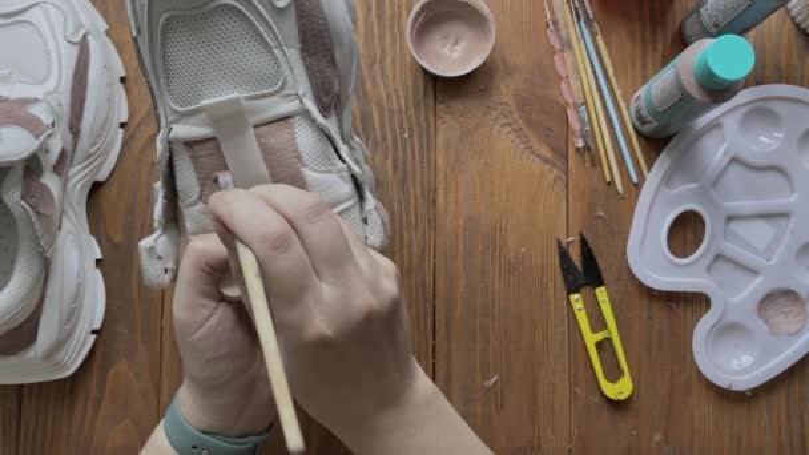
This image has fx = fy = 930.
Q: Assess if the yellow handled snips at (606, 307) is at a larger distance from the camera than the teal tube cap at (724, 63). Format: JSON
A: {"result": true}
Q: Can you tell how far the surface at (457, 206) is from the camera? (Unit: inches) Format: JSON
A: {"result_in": 23.2}
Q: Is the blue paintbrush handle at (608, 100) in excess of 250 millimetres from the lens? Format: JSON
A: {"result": true}
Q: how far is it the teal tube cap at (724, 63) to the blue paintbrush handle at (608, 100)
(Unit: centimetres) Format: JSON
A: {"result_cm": 9.5}
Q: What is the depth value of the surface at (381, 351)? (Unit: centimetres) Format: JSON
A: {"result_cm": 42.0}
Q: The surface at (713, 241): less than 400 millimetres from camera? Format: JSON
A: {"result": false}
